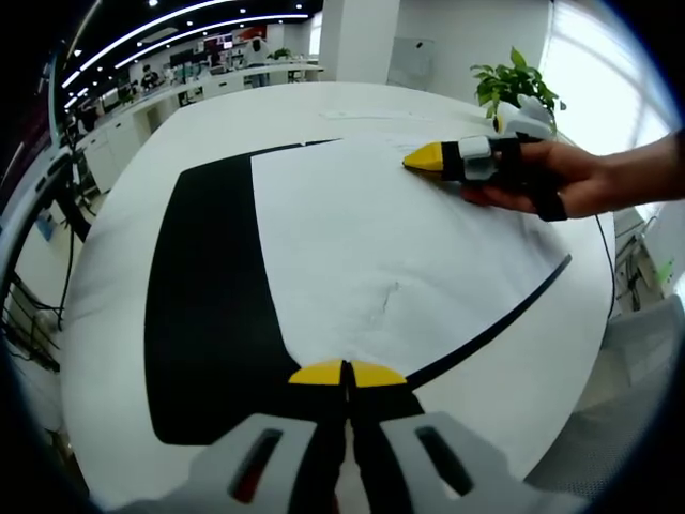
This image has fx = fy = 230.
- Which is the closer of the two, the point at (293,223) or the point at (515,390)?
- the point at (515,390)
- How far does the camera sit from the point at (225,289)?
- 5.7 in
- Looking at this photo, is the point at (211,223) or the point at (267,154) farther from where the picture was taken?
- the point at (267,154)
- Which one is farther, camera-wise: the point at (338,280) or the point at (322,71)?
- the point at (322,71)
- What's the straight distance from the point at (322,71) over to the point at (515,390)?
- 102.3 in
